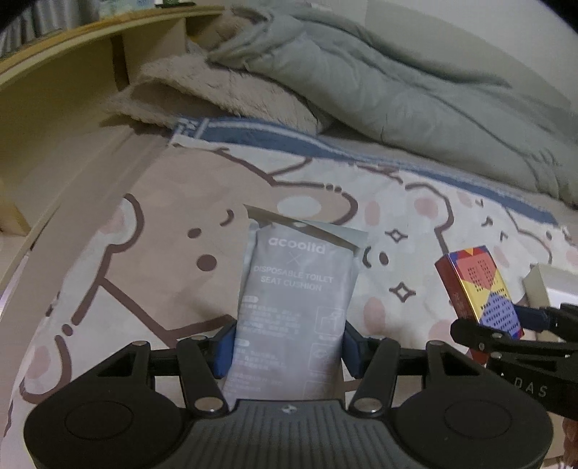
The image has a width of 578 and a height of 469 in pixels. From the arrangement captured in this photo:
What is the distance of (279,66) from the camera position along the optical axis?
43.3 cm

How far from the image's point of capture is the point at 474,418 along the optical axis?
4.6 centimetres

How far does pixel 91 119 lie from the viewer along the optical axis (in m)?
0.559

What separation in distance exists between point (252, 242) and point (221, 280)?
0.176 metres

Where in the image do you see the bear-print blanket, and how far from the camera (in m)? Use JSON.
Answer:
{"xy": [145, 231], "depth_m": 0.317}

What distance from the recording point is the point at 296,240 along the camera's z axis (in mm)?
140

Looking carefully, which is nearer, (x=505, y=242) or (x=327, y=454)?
(x=327, y=454)

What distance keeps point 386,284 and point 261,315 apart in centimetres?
24.2

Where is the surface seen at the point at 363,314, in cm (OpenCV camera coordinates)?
(8.7, 5.9, 30.4)

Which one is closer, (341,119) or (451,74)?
(341,119)

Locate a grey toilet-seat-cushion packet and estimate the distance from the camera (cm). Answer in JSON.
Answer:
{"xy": [296, 299], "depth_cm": 13.3}

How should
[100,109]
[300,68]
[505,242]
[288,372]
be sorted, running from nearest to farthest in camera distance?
[288,372], [505,242], [300,68], [100,109]

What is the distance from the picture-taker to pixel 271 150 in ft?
1.518

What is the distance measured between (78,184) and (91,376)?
1.641 ft

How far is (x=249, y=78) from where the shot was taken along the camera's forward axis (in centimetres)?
44.8

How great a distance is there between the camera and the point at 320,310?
13.2 centimetres

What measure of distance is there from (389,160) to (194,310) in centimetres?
50.9

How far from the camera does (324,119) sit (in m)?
0.569

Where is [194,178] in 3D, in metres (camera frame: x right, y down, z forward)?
(-0.151, -0.136, 0.399)
